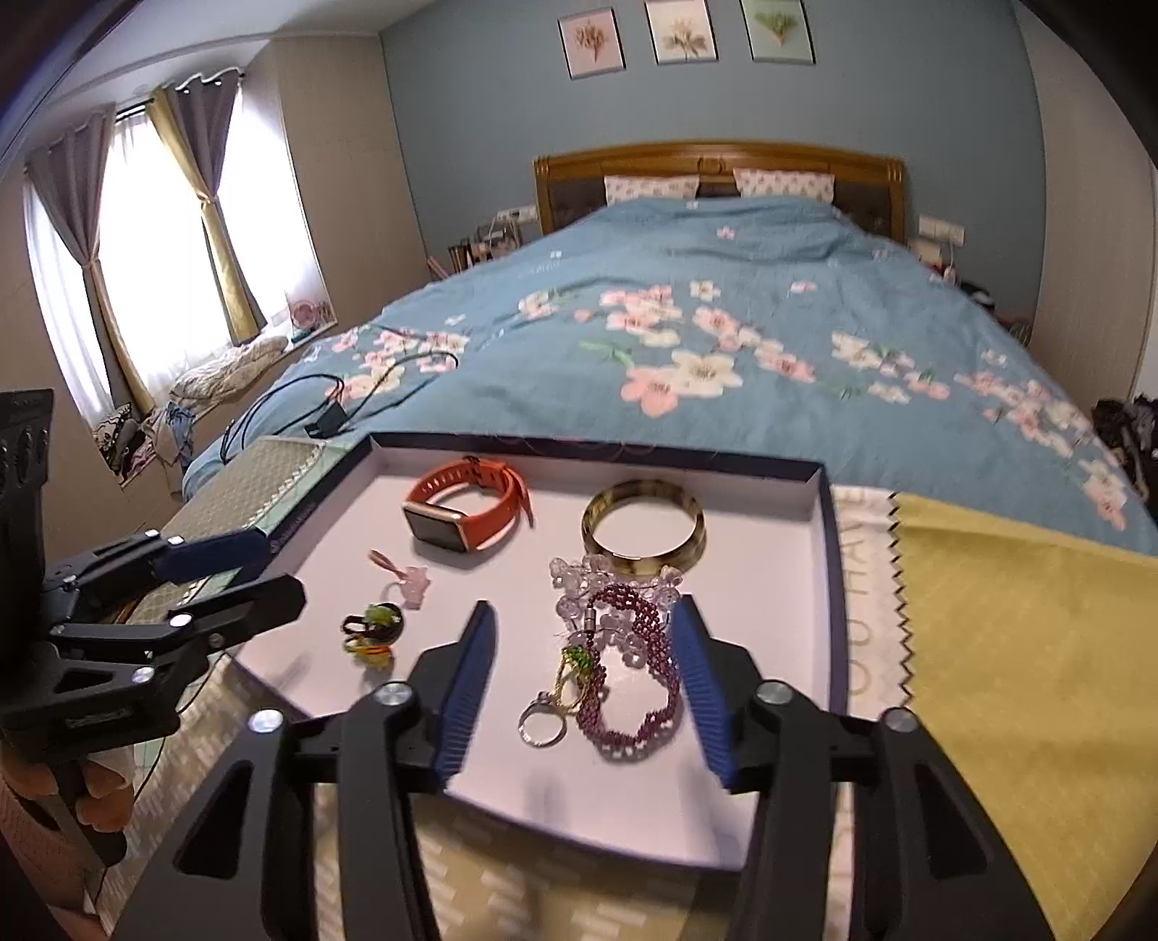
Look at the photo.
Prompt: To reach the orange watch, does the shallow white tray located at (766,583) need to go left or right, judging by the image?
Response: left

Prompt: To reach the pink hair clip, which way would the shallow white tray located at (766,583) need to slide across the image, right or left?
Response: left

Prompt: Is the orange watch too wide to fit in the gripper, which opens to 3 centimetres? Answer yes or no.
Response: yes

